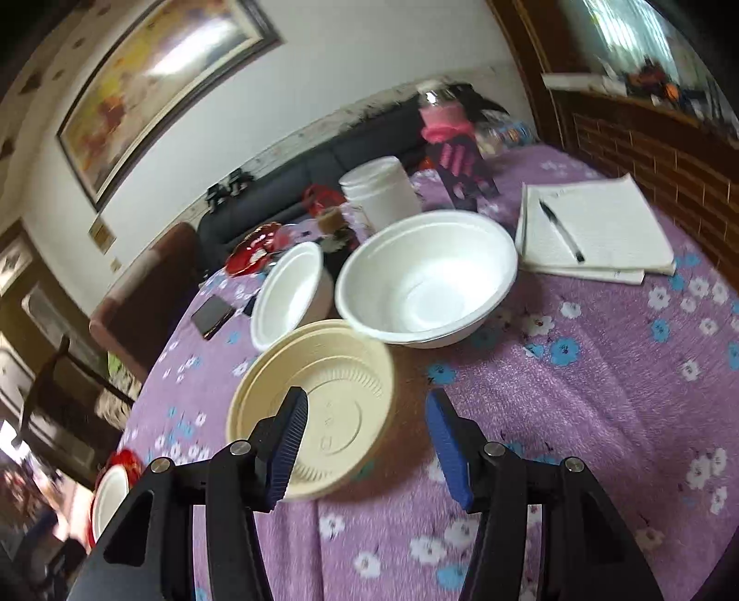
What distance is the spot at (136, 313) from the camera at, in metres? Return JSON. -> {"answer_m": 1.088}
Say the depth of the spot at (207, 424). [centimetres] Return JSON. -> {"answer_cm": 28.6}
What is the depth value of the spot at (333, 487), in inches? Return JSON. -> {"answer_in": 5.5}
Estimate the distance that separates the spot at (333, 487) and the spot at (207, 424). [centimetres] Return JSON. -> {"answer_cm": 22.7}
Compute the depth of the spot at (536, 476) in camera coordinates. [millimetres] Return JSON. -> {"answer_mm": 61}
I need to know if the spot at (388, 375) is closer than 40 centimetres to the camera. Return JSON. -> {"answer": true}
